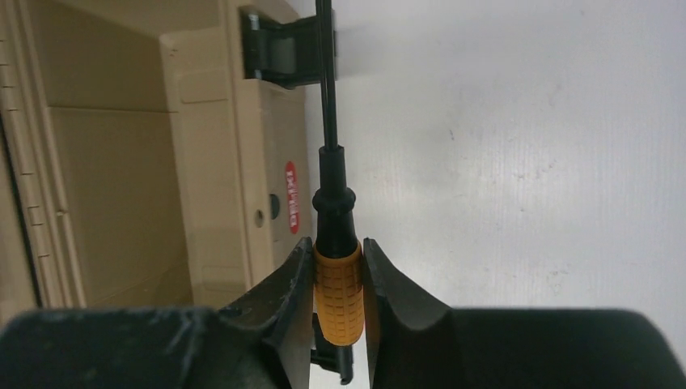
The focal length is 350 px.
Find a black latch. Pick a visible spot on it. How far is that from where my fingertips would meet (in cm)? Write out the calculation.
Where the fingertips would meet: pixel (341, 237), depth: about 14.9 cm
Black latch: pixel (279, 44), depth: about 27.6 cm
Forward = object depth - fingertip depth = 27.6 - 14.9 = 12.7 cm
Right of the fingertips: about -5.1 cm
Down from the fingertips: about -13.8 cm
Distance = sqrt(forward^2 + right^2 + down^2) = sqrt(12.7^2 + (-5.1)^2 + (-13.8)^2) = 19.4 cm
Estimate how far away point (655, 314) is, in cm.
35.4
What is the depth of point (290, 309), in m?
0.070
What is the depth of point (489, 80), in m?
0.360
